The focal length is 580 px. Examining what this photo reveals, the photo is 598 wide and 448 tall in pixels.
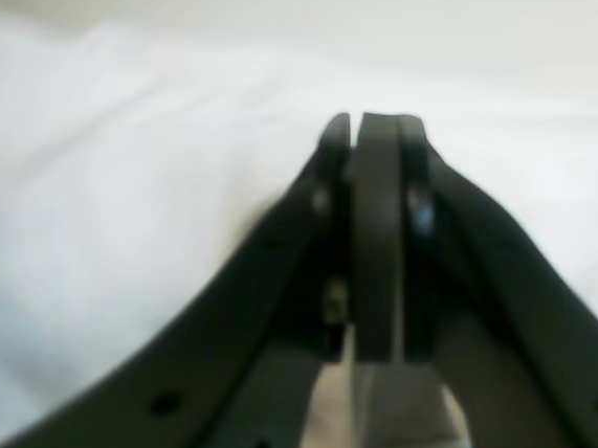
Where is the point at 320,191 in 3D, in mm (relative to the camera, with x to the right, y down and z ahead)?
(4, -6, 96)

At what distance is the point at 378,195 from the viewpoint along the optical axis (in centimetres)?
9.3

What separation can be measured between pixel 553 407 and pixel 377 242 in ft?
0.136

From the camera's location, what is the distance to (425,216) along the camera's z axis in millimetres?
90

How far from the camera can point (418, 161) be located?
0.324 feet

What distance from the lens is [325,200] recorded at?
0.312ft

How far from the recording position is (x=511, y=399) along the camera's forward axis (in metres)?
0.066

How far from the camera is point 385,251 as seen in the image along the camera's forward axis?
0.092 m

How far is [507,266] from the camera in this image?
7.6 centimetres

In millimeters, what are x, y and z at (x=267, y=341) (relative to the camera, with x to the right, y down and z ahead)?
(-3, 14, 70)

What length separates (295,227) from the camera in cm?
8.9

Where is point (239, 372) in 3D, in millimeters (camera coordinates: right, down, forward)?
(-6, 16, 65)

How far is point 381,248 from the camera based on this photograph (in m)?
0.092
